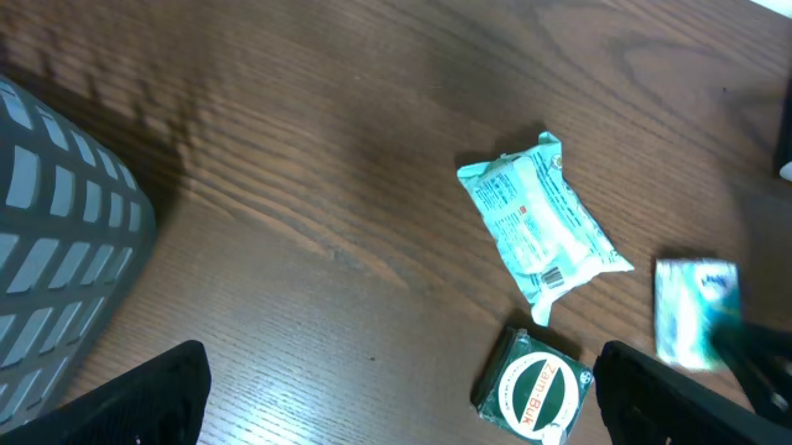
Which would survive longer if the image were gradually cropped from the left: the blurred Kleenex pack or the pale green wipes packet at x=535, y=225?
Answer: the blurred Kleenex pack
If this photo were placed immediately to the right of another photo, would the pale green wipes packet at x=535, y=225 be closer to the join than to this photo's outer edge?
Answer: no
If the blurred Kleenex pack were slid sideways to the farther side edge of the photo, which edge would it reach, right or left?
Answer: left
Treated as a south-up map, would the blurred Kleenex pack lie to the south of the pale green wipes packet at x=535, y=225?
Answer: no
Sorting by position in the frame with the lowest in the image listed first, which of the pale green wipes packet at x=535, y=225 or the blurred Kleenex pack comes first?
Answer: the blurred Kleenex pack
